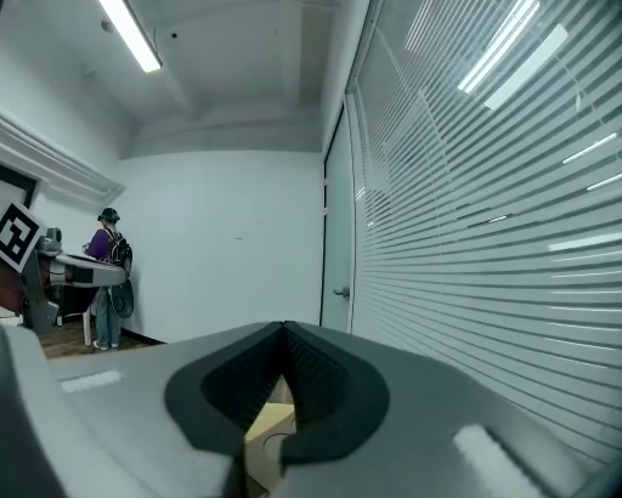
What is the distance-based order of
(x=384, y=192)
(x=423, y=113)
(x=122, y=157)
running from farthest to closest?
(x=122, y=157) → (x=384, y=192) → (x=423, y=113)

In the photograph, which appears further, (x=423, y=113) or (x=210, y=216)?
(x=210, y=216)

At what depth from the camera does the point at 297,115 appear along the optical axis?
2.11 metres

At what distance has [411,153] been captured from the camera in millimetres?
531

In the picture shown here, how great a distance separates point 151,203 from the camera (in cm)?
176.5

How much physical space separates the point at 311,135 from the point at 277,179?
77.0 cm

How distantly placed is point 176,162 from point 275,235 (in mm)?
1687

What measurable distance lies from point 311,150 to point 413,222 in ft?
6.31

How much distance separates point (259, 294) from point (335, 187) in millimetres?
1303

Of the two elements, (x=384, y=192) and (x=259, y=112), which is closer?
(x=384, y=192)

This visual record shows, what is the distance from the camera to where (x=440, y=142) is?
40.0cm

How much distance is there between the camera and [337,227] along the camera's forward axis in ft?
4.74

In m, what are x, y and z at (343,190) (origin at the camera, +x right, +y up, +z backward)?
(0.240, 0.423, -1.290)

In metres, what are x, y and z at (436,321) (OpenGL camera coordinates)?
(0.323, -0.187, -0.421)

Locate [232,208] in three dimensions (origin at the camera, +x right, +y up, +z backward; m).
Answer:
(-0.875, 0.453, -1.897)

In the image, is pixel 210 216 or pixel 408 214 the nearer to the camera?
pixel 408 214

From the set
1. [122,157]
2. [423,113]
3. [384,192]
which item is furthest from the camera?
[122,157]

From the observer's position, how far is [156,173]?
5.932 feet

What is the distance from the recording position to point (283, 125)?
2.08 meters

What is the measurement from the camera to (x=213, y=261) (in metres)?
1.82

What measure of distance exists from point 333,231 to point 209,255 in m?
1.34

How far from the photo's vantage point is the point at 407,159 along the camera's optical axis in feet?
1.81

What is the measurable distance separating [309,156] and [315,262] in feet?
4.15
